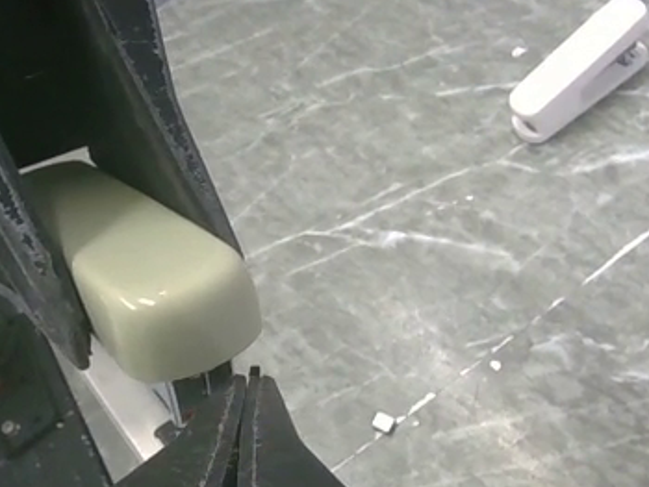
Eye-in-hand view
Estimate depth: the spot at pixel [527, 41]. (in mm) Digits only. 586
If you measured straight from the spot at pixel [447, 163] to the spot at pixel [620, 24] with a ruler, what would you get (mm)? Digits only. 142
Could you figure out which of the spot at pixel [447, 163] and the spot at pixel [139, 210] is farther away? spot at pixel [447, 163]
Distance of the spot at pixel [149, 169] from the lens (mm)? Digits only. 165
